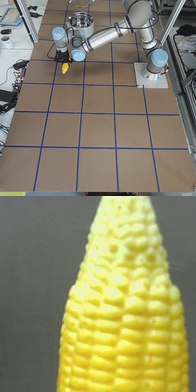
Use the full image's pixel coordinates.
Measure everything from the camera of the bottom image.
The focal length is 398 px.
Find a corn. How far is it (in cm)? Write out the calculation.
Pixel: (122, 356)
Opposite edges: (60, 334), (187, 334)
Size in pixels = 187 - 60 = 127 px
Physical size: about 4.1 cm
Depth = focal length * physical size / size in pixels = 398 * 4.1 / 127 = 12.8 cm
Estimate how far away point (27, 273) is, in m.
0.227
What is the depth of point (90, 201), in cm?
22.0
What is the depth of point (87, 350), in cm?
12.2
